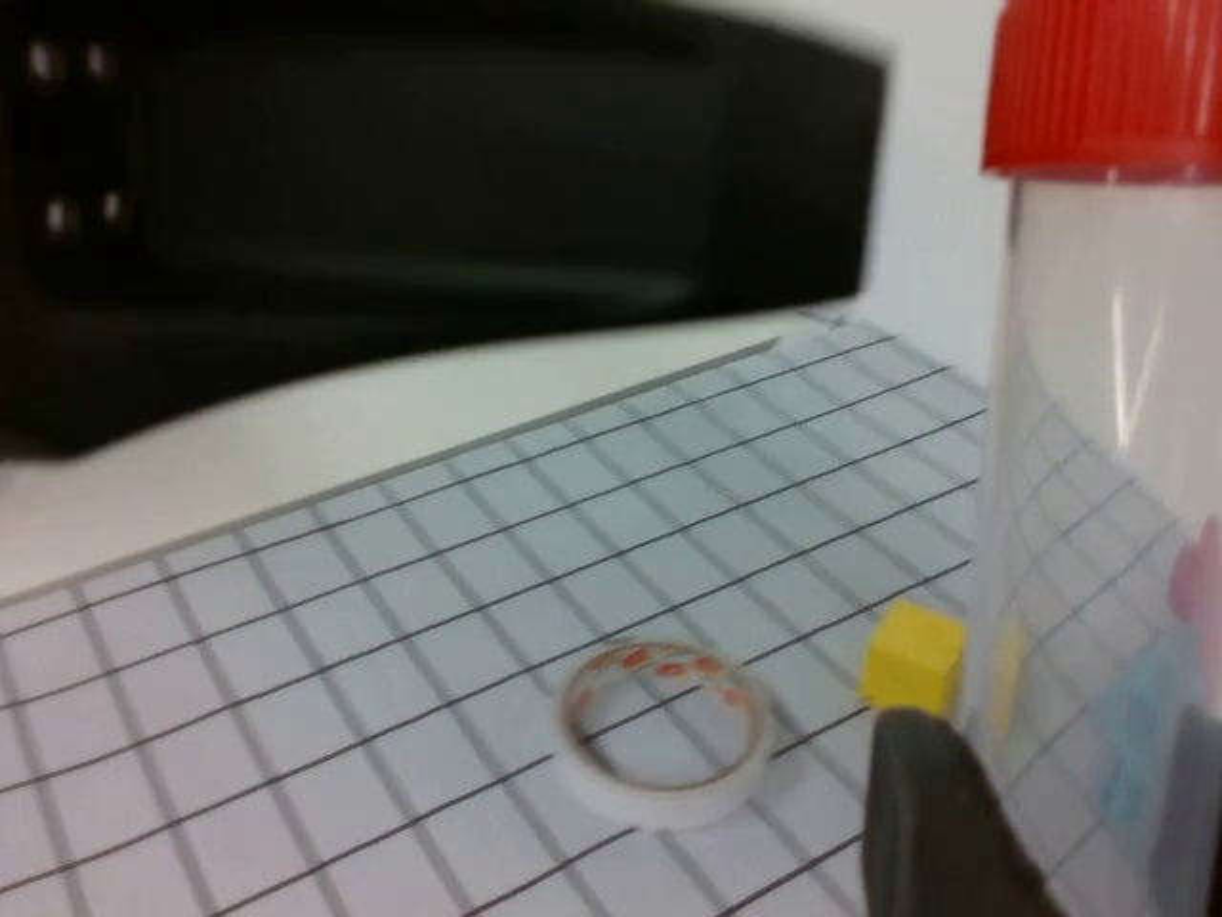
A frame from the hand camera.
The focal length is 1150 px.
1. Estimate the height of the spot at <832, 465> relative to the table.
About 0 inches.
